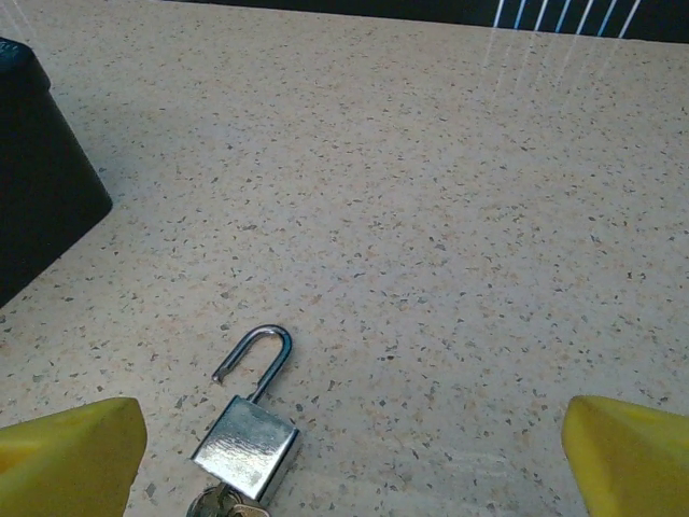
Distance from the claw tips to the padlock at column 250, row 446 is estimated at 6.7 centimetres.
